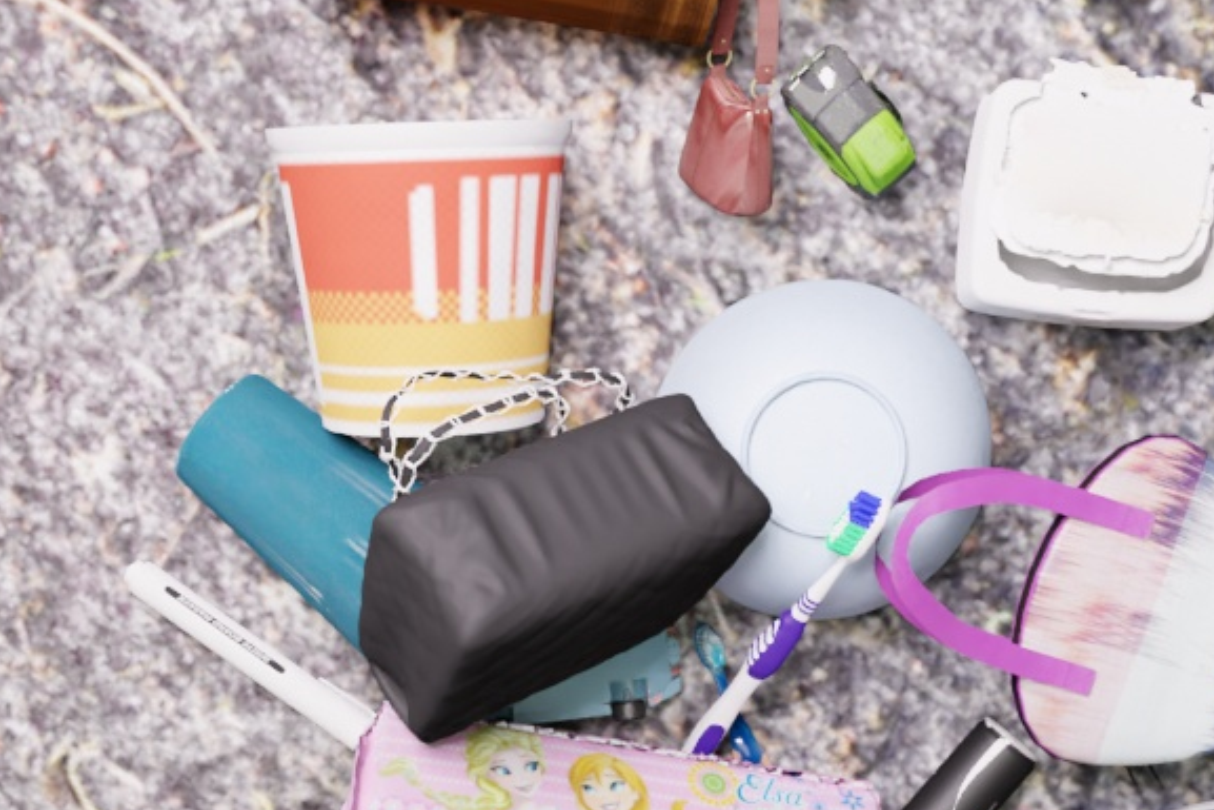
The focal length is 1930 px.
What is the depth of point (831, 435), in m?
0.776
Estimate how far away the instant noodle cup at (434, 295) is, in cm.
80.3
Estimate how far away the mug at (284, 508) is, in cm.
84.1
